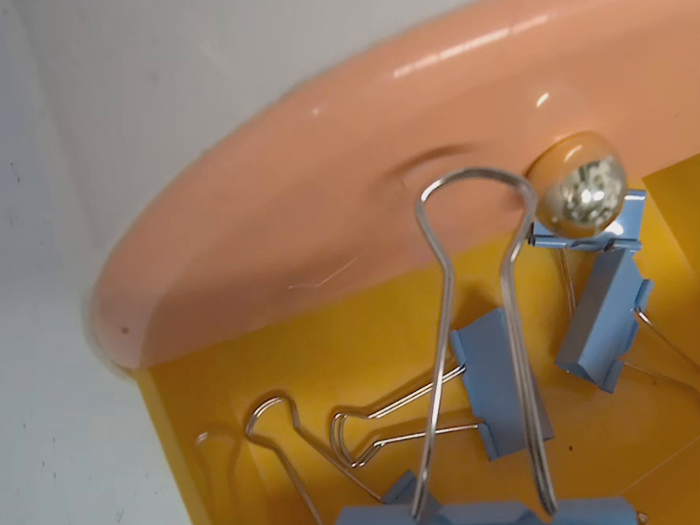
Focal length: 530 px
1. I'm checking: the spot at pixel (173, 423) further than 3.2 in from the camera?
yes
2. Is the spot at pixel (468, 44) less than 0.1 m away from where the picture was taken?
yes
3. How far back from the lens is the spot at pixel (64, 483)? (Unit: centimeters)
29.8 cm
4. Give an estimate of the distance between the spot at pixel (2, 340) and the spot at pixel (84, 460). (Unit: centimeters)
7.3 cm
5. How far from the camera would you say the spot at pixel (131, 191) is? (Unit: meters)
0.099 m
